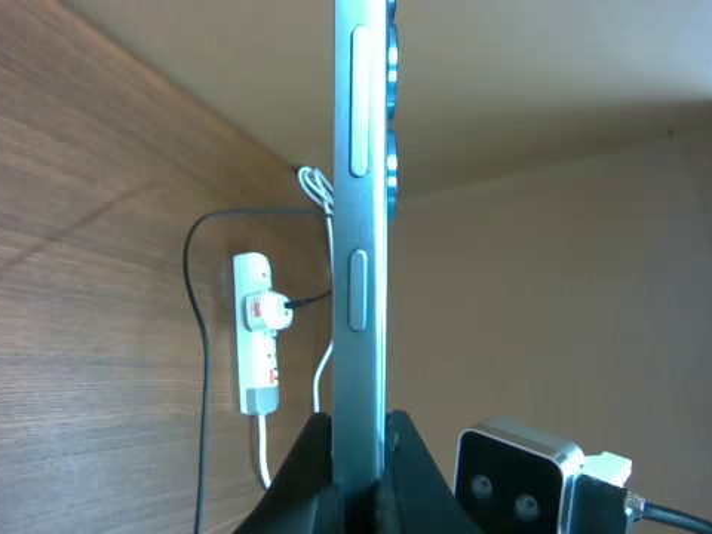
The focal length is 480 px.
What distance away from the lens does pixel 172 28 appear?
505 mm

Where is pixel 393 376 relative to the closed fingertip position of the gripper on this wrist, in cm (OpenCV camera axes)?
(7.4, 18.0, 85.1)

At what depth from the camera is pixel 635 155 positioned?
2.840ft

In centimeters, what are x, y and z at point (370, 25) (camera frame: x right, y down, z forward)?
(0.2, -3.5, 7.0)

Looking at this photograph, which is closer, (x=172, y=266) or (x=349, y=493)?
(x=349, y=493)

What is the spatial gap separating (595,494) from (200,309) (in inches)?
18.45

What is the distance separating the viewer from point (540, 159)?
0.896m

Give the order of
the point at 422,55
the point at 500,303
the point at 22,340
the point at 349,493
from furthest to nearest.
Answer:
1. the point at 500,303
2. the point at 422,55
3. the point at 22,340
4. the point at 349,493

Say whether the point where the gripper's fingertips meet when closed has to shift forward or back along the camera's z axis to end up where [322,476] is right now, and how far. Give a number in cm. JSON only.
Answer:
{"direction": "back", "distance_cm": 2.6}

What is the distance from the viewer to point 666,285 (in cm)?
80.9

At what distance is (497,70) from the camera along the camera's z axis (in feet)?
2.068

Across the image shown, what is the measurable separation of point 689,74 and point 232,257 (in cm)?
69.7

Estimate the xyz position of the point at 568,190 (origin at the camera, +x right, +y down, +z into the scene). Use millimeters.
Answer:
(399, -143, 895)

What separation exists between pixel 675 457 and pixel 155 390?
2.578 ft

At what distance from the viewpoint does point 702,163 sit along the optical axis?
82.5 centimetres

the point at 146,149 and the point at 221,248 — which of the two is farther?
the point at 221,248

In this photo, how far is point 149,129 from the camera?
52.7 centimetres

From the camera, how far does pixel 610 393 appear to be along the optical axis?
80.7cm

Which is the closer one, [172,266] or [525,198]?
[172,266]

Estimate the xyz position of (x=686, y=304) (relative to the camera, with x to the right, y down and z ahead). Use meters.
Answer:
(0.552, 0.063, 0.793)

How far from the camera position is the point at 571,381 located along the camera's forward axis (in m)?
0.831

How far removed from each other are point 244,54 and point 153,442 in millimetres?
427

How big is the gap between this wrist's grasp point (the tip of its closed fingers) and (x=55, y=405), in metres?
0.370

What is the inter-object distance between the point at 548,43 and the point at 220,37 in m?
0.391

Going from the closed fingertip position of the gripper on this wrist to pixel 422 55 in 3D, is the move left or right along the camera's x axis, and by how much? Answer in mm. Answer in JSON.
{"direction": "right", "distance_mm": 80}

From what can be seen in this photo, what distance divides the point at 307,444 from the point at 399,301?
0.900 metres

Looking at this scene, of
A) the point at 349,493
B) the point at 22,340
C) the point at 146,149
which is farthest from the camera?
the point at 146,149
